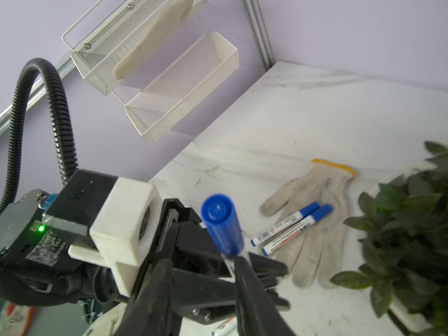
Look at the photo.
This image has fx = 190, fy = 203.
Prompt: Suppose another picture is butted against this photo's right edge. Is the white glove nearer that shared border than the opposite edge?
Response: Yes

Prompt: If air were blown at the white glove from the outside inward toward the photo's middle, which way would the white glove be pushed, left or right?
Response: Left

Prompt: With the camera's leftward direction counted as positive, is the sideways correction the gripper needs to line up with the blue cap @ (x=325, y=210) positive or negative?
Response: Negative

